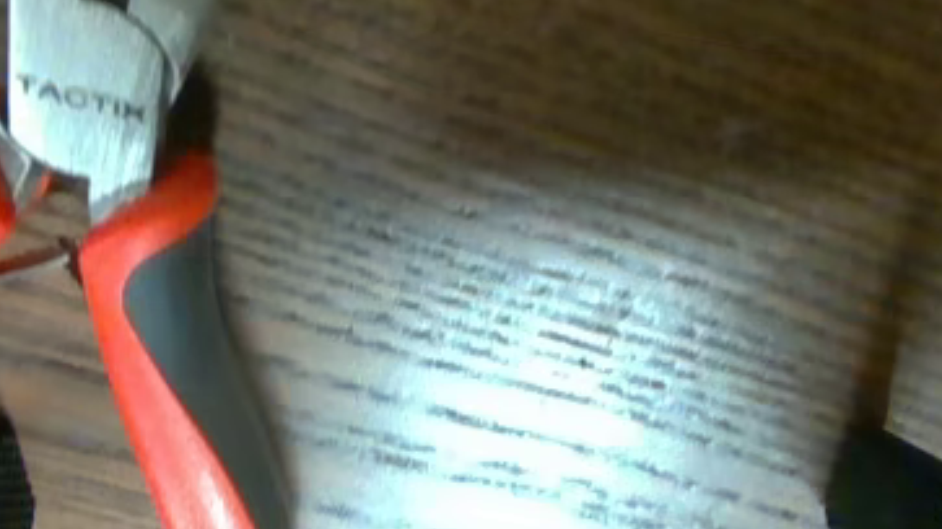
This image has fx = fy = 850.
The arm's lateral step to align the jaws with the pliers is 2.6 centimetres to the left.
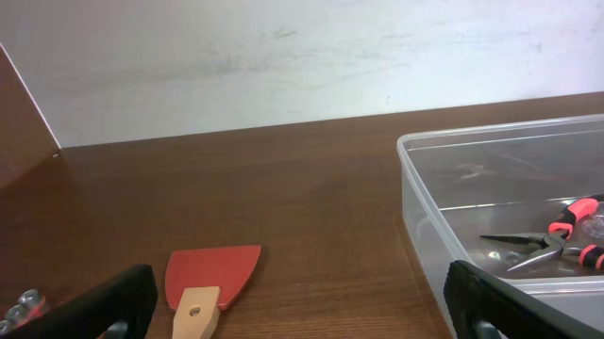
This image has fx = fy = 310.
The arm's lateral step to align the jaws with the pliers is 23.2 centimetres to the right.
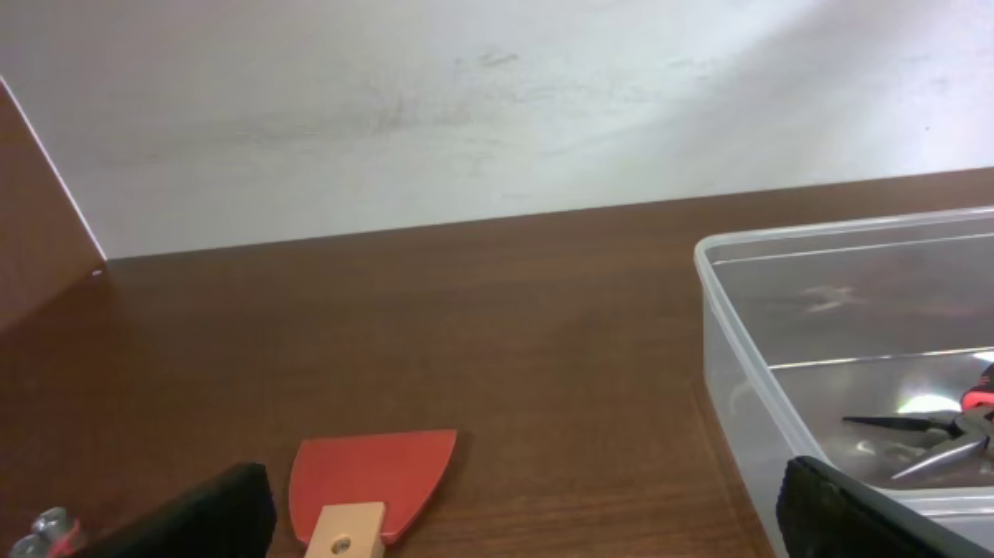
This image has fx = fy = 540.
The arm's lateral step to align the jaws with the pliers is 23.1 centimetres to the right.
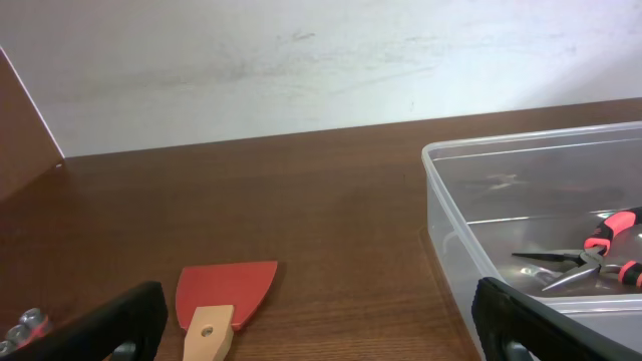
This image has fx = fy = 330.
The arm's lateral step to align the jaws with the pliers is 23.3 centimetres to the right.
